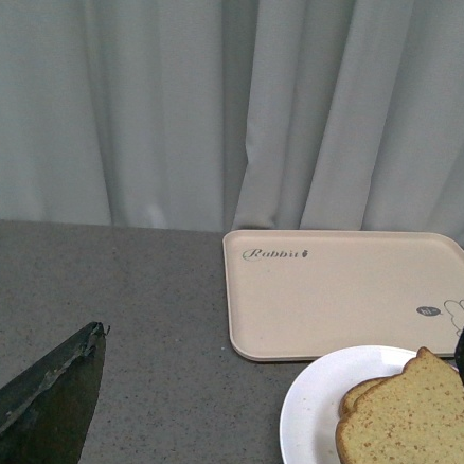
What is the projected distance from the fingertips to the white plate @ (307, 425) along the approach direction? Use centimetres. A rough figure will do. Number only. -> 17
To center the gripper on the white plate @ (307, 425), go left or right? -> right
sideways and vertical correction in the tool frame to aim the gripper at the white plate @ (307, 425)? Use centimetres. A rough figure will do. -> right: 5 / down: 25
